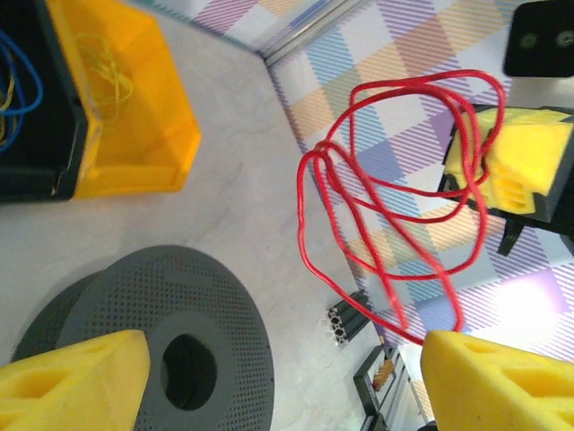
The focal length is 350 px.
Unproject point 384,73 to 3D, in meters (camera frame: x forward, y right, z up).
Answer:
(0.736, 0.215, 0.301)

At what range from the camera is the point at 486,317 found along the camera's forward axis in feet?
2.33

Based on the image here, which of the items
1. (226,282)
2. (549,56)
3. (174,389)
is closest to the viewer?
(549,56)

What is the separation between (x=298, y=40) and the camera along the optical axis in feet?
2.56

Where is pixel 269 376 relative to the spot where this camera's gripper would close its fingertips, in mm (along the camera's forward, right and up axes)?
(237, -12, -115)

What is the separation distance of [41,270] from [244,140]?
0.38 m

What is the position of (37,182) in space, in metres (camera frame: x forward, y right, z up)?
(0.250, -0.175, 0.024)

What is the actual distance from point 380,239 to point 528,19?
0.61 m

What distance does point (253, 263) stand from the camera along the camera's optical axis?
48.3cm

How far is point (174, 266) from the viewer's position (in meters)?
0.29

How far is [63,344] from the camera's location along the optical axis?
202 millimetres

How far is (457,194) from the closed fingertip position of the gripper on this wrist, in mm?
153

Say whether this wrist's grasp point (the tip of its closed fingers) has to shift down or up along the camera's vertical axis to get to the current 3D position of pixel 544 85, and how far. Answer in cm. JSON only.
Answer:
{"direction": "up", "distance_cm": 11.6}

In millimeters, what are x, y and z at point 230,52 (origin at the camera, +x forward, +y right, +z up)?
(659, -98, 309)

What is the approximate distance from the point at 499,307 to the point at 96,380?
31.42 inches

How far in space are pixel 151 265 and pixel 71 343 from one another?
0.255ft

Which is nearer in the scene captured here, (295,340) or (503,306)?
(295,340)

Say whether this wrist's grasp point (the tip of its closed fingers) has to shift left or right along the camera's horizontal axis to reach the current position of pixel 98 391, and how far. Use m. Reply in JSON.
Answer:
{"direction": "left", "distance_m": 0.038}

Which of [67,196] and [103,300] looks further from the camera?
[67,196]

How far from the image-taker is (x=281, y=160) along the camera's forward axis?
2.199 ft

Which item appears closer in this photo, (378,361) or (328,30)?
(378,361)

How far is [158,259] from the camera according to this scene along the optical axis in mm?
276

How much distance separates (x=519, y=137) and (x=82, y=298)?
25.6 centimetres

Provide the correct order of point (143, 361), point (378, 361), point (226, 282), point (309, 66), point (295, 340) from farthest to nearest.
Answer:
point (309, 66), point (378, 361), point (295, 340), point (226, 282), point (143, 361)

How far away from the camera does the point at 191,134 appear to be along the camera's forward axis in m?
0.36

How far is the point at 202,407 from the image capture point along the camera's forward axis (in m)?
0.26

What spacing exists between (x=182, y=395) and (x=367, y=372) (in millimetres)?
423
